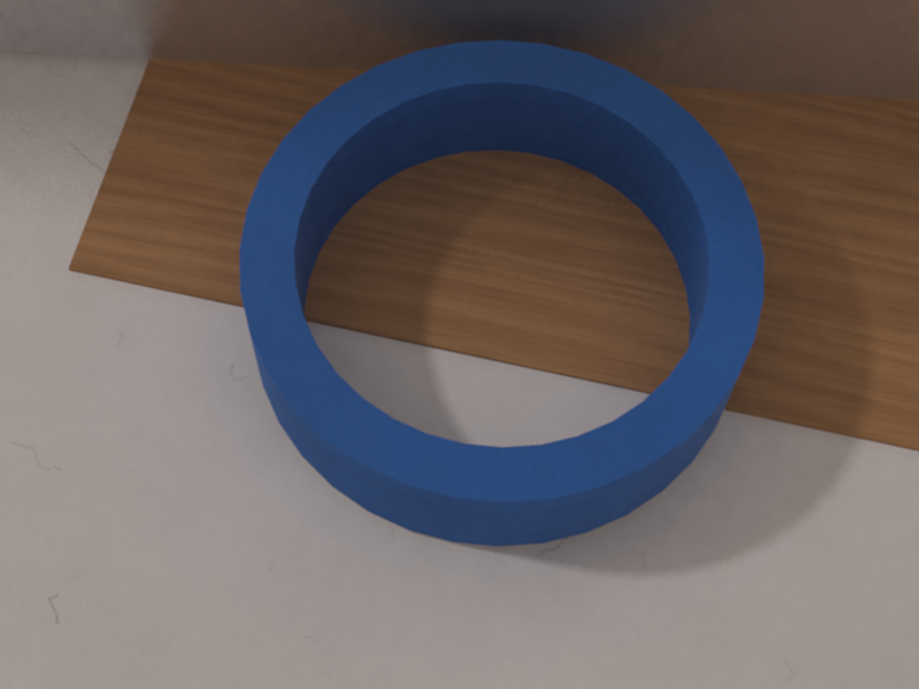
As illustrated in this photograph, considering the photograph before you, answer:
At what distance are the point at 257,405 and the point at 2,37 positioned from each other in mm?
100

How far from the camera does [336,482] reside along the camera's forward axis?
0.921ft

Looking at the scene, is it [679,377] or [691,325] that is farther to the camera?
[691,325]

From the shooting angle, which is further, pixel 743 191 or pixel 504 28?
pixel 504 28

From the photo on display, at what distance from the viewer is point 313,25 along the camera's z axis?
31.3cm

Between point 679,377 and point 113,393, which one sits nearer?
point 679,377

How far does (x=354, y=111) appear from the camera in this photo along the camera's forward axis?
293 mm

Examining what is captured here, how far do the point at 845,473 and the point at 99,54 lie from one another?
0.177 meters

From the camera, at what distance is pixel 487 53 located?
11.77 inches

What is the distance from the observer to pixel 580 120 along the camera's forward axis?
301 mm

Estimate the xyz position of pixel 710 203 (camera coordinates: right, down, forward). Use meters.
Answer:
(0.047, -0.026, 0.285)

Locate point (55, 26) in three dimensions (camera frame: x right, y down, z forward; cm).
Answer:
(-8.4, -6.6, 31.8)

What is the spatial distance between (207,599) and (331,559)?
2.3 cm

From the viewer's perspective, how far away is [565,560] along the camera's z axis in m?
0.280

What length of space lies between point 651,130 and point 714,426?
2.27 inches

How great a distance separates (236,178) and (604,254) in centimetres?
7.7

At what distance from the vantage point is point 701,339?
0.894ft

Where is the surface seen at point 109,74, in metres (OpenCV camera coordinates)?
(-0.074, -0.058, 0.326)

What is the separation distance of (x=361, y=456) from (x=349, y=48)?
0.327 feet

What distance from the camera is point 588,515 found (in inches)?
10.73

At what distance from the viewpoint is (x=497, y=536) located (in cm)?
27.5
